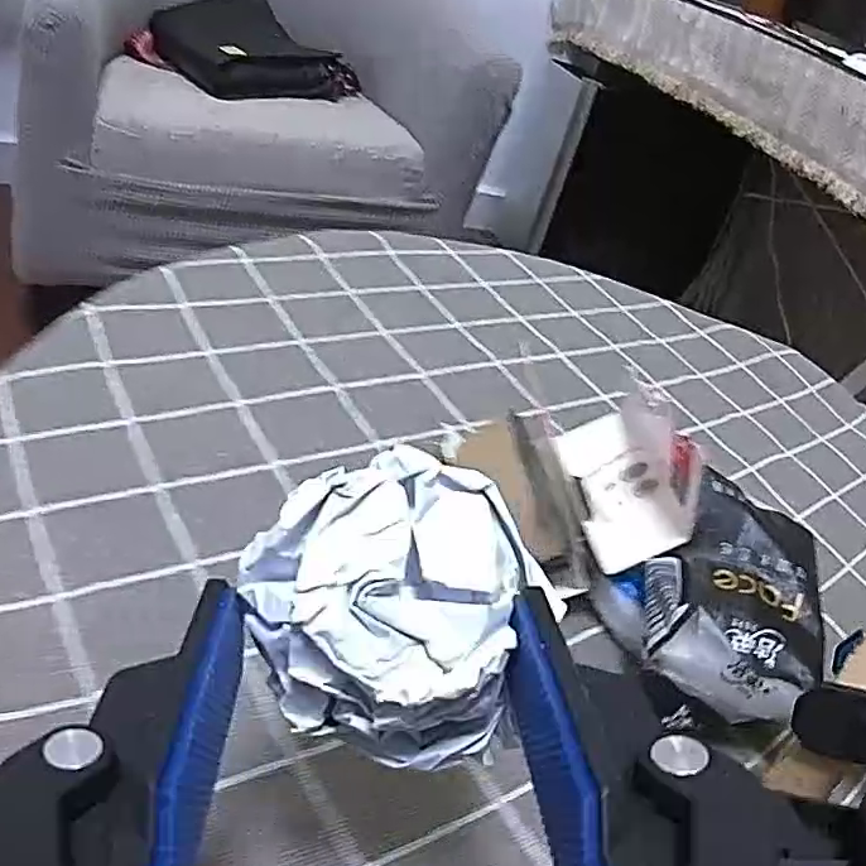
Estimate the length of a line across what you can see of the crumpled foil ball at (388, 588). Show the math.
True size ≈ 4.8 cm
Edges: (333, 736), (438, 459)
Size in the image = √((438 − 333)² + (736 − 459)²) = 296 px
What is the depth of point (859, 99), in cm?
87.8
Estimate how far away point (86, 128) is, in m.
0.938
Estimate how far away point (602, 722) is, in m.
0.086
